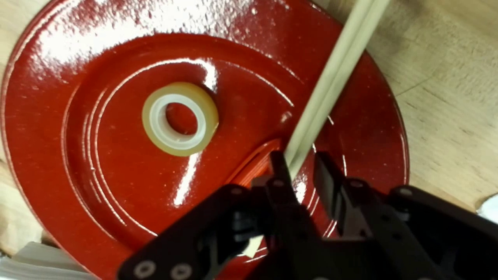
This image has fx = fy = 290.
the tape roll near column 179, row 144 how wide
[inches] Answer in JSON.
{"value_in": 1.9}
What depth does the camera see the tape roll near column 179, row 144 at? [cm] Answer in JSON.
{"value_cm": 18.1}
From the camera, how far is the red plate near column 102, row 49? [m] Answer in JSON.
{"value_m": 0.161}
